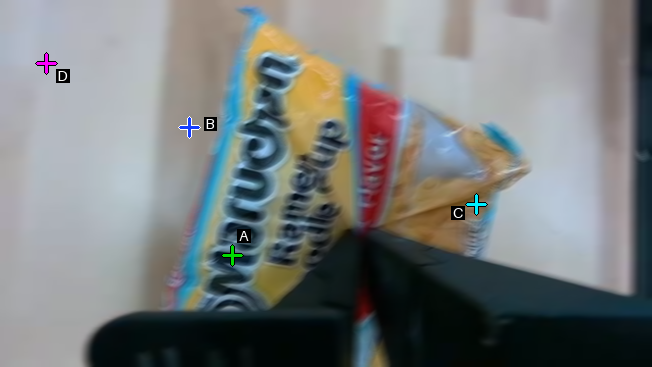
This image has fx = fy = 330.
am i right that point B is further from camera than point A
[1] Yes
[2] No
1
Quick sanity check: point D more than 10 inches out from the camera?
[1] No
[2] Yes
1
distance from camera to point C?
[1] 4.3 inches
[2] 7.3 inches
1
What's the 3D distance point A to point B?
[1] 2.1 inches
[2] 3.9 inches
1
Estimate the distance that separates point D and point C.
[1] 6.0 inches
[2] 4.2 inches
1
